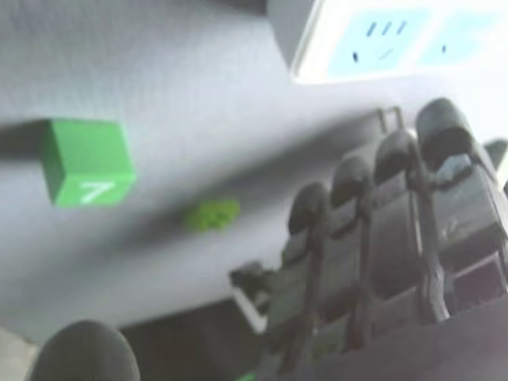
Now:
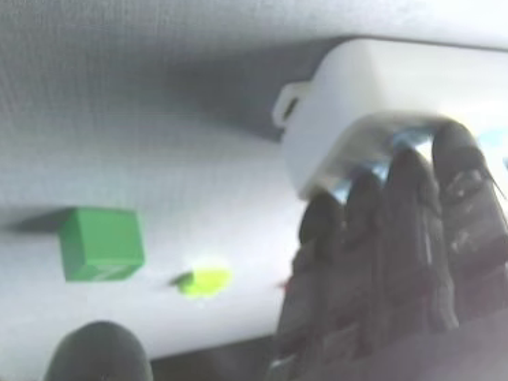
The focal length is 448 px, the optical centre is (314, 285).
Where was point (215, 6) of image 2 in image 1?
out of view
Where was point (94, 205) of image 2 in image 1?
[71, 116]
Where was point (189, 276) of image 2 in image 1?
[193, 208]
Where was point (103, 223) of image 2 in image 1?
[83, 136]
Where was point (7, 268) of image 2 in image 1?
out of view
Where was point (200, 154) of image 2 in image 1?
[176, 38]
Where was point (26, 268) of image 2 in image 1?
[17, 203]
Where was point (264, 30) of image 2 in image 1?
out of view
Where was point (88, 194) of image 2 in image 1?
[60, 101]
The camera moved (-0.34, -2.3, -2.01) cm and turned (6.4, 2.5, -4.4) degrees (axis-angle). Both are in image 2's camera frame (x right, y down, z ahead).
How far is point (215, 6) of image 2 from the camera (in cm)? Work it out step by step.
Match in image 1: out of view, so can't triangulate
Estimated depth ≈ 13.3 cm
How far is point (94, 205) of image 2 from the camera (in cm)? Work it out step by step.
Match in image 1: (71, 116)
Lens distortion: small
Without the rotation = (71, 116) rotated by (-6.4, -2.5, 4.4) degrees = (67, 149)
Parallax in y = 149 − 205 = -56 px
Pixels from centre = 149 − 285 = -136 px
Depth = (focal length × move down − pixels from centre × move ahead) / parallax = (448 × (-2.3) − (-136) × (-2.01)) / (-56) = (-1030.4 − 273.36) / (-56) = -1303.76 / (-56) = 23.3 cm
